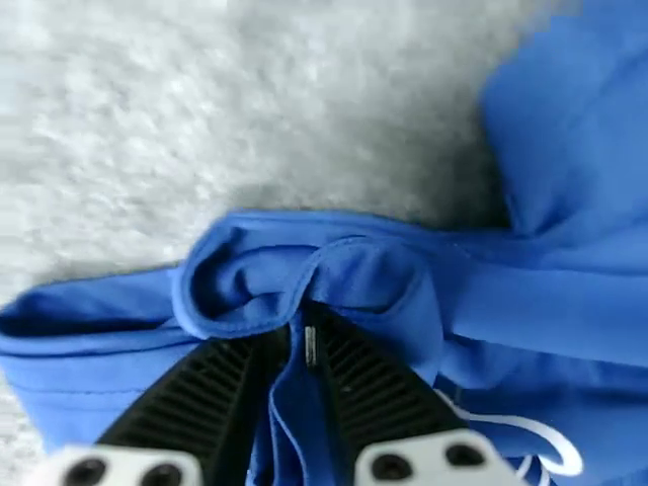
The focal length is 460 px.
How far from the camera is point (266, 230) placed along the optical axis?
4.51 inches

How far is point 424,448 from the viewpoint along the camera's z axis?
3.00 inches

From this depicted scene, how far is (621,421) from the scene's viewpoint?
0.14 meters

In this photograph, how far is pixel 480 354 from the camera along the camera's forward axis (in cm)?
13.6

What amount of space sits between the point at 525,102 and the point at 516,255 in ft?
0.13

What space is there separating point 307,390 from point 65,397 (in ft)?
0.23

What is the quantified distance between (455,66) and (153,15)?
72mm

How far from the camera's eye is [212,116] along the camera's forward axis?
117 mm

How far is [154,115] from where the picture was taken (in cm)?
11.6

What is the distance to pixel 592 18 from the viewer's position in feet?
0.31

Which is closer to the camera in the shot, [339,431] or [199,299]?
[339,431]

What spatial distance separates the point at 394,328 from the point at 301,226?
0.119 feet

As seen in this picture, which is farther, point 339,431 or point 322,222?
point 322,222

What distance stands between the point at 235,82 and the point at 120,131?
0.03 metres

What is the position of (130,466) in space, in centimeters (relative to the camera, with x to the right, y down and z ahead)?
(-2.8, 3.5, 7.2)

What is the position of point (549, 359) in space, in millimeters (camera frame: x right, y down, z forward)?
(71, 36, 138)

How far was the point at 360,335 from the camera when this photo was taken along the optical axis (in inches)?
4.35

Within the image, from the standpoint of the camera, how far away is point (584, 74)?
0.323 ft

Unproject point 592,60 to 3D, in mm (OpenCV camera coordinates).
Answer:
(59, -37, 97)

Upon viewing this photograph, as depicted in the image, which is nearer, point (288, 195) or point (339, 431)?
point (339, 431)

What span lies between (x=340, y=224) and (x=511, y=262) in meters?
0.05
